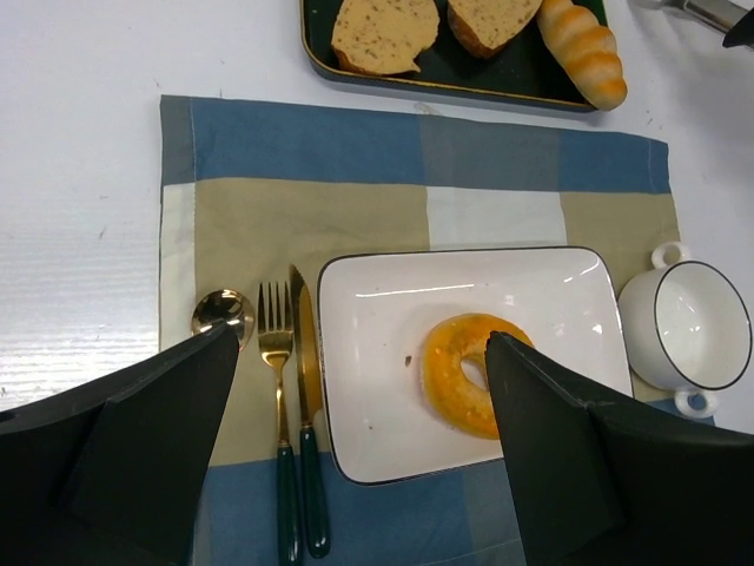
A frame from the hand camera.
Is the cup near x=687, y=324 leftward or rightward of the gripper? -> right
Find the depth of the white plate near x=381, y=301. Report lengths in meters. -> about 0.341 m
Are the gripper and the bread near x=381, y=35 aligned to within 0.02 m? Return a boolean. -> false
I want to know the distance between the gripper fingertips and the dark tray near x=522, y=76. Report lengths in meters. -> about 0.385 m
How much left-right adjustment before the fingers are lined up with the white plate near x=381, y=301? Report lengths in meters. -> 0.008 m to the right
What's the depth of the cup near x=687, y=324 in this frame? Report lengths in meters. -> about 0.421 m
